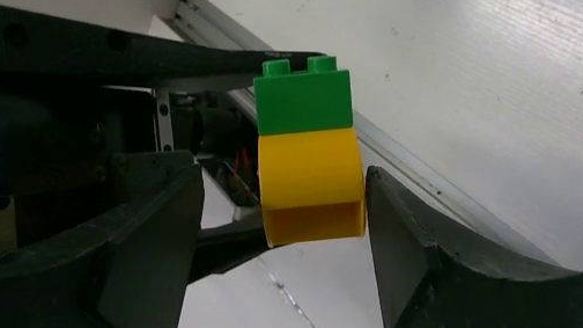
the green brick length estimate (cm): 3.1
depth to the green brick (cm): 14.9
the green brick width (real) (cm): 1.9
